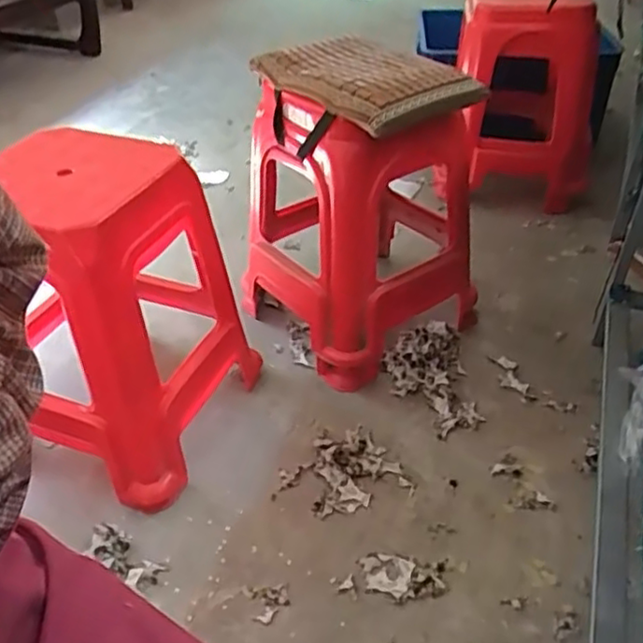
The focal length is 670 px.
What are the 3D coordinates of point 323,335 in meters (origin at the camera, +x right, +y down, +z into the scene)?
(0.005, 0.028, 1.310)

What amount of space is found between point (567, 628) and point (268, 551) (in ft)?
1.453

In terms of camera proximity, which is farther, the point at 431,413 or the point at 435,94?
the point at 431,413

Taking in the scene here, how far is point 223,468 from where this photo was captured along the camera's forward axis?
1.170m

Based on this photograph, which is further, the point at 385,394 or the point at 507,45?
the point at 507,45

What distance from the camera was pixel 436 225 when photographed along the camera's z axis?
58.20 inches

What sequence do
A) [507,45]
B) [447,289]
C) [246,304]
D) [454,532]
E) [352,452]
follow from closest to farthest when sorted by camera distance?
1. [454,532]
2. [352,452]
3. [447,289]
4. [246,304]
5. [507,45]

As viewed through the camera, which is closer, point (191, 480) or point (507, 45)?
point (191, 480)

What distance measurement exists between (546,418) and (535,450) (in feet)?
0.308

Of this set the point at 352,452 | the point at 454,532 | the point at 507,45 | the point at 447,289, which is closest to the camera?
the point at 454,532

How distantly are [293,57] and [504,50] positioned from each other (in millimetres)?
939

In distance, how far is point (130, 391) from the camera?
39.53 inches

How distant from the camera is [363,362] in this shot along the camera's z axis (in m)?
1.337

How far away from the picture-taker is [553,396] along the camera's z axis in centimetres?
128.6

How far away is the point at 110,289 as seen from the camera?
0.930m

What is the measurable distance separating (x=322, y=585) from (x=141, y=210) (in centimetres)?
67.0

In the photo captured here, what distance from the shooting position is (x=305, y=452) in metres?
1.184

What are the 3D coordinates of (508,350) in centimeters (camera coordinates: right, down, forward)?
(39.3, 6.2, 140.9)

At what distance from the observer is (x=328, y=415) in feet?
4.114

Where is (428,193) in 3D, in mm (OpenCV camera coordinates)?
(303, -361, 1900)

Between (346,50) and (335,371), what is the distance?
0.592 m

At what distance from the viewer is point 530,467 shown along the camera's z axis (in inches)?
45.49

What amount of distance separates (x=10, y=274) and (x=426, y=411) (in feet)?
3.352
